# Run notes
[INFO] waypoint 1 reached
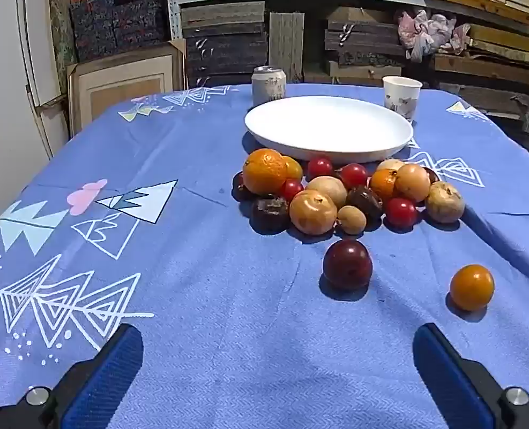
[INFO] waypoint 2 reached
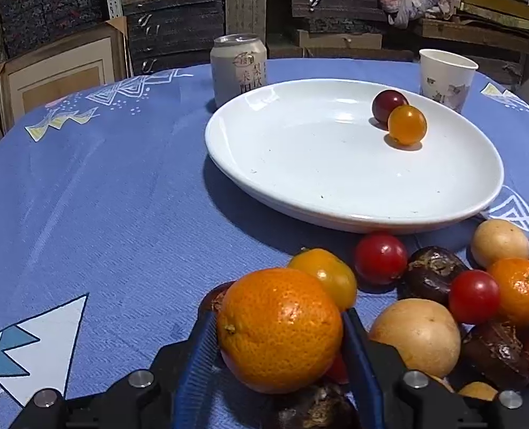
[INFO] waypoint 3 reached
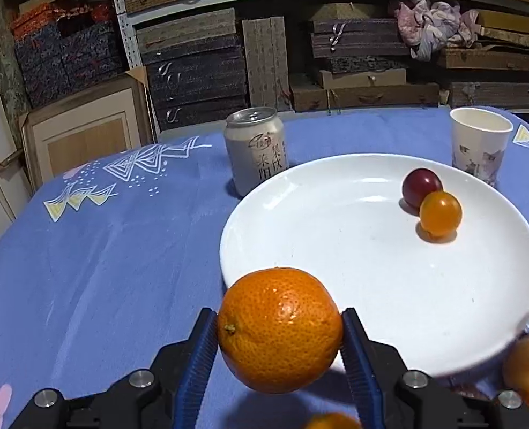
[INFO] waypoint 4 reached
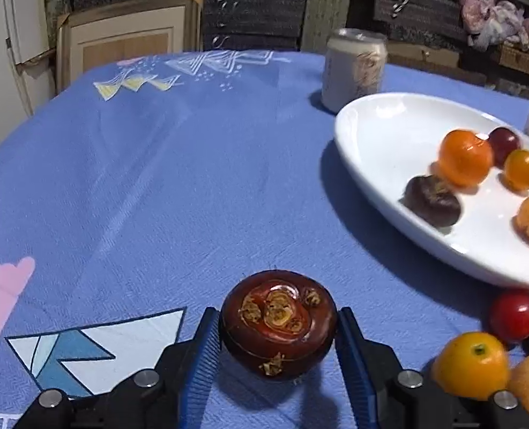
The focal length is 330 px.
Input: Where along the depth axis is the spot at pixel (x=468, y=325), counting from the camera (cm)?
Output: 15.0 cm
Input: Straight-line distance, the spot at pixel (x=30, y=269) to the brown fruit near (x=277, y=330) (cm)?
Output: 17.3 cm
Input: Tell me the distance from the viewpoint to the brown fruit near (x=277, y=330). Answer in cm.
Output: 10.5 cm
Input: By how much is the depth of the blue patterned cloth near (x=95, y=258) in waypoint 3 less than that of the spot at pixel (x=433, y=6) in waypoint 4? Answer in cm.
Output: 64.1 cm
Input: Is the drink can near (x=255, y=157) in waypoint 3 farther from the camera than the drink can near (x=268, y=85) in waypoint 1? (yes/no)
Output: no
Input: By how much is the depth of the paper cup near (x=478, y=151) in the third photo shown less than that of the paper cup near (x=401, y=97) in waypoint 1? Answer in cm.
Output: 23.5 cm
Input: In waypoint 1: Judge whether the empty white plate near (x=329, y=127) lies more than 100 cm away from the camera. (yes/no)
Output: no
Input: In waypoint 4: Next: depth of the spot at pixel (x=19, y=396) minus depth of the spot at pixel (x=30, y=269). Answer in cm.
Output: -6.1 cm
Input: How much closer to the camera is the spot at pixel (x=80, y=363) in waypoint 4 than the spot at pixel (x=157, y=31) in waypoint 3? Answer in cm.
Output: 96.2 cm
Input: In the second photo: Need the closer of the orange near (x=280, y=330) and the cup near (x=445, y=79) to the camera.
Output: the orange
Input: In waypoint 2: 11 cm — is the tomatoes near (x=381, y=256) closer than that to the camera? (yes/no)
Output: no
